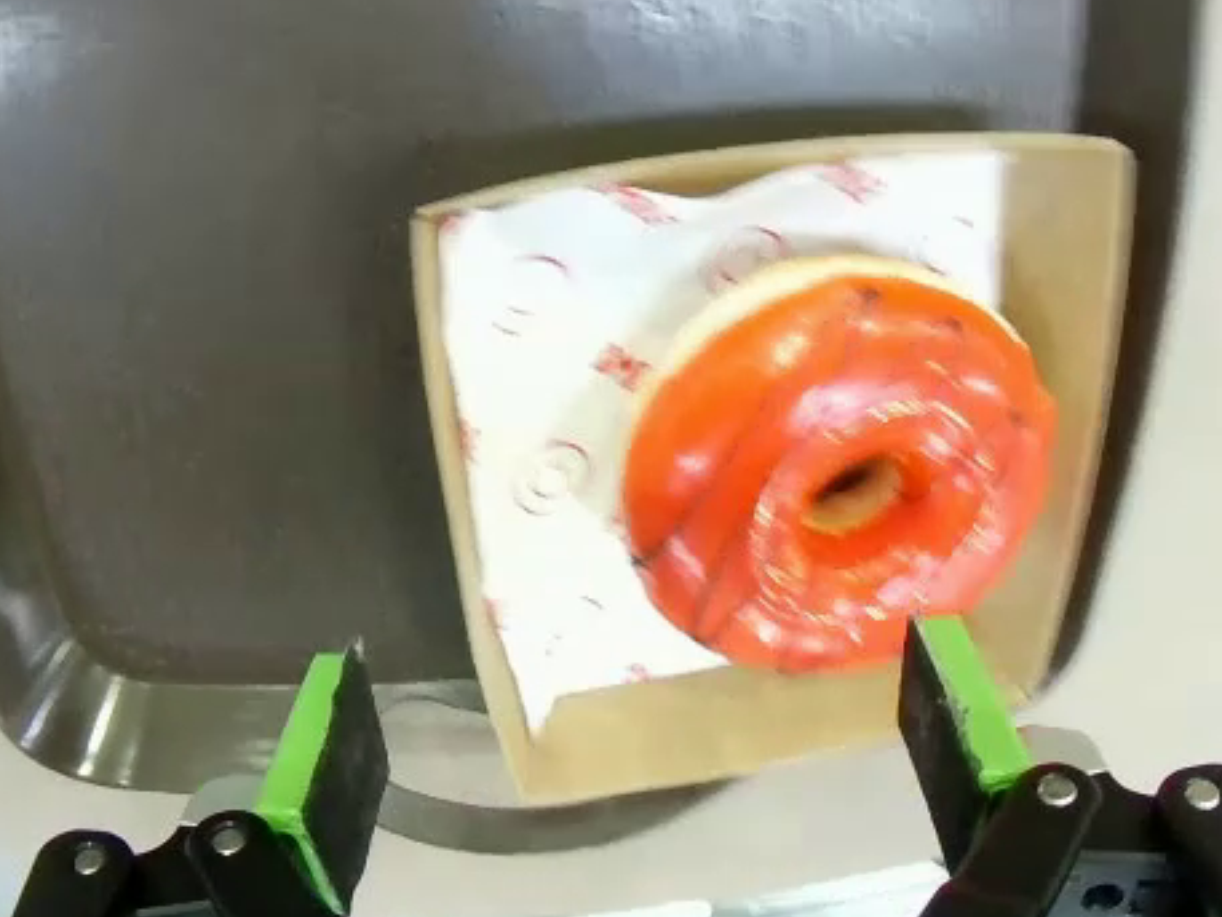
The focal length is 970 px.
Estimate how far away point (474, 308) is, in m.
0.165
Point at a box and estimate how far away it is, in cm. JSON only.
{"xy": [699, 728], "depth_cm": 22.3}
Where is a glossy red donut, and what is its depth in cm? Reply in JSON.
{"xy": [835, 461], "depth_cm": 18.0}
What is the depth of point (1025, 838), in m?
0.084
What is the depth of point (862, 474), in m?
0.192
